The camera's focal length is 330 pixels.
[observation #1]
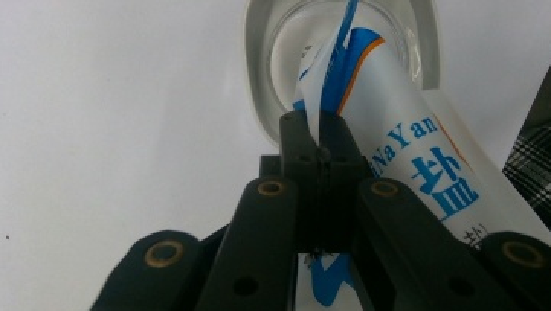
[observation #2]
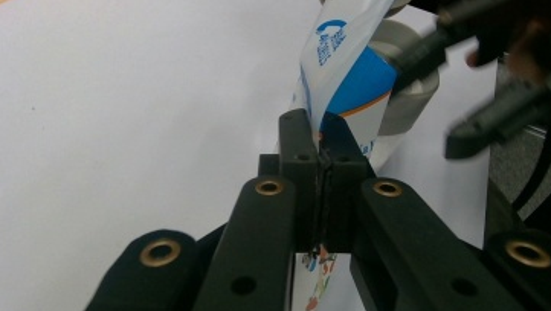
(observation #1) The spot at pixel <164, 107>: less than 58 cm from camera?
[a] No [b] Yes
[b]

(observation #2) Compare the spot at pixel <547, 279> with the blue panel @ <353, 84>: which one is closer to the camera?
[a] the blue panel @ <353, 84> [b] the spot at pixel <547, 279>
[b]

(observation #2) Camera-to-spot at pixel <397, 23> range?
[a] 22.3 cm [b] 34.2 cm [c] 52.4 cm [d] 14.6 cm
[a]

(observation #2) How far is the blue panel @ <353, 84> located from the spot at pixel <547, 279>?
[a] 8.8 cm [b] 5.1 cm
[a]

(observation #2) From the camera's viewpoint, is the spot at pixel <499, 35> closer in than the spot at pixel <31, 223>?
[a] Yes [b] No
[a]

